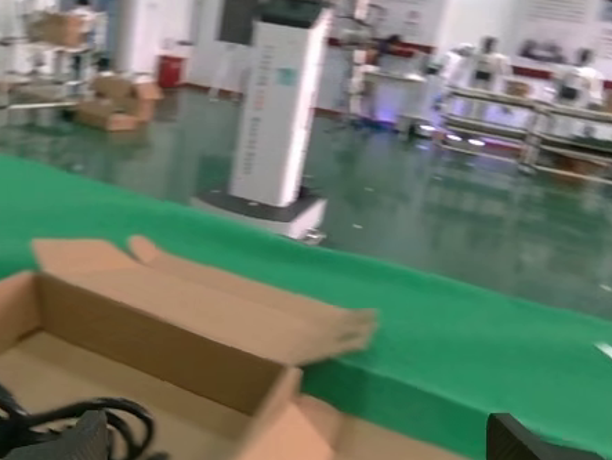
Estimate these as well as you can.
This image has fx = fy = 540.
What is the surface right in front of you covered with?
A bright green covering.
Compute the depth of the spot at pixel (376, 97) in camera coordinates. Report lengths in feet. Number only.
21.0
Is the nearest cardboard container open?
Yes, its flaps are folded open.
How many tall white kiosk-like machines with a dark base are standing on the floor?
There is one tall white machine on a dark base.
Give me the range from the camera to the spot at pixel (492, 206). Report lengths in feet. Number only.
14.6
What's the depth of the box at (158, 336) in this frame? Report lengths in feet. Number only.
1.4
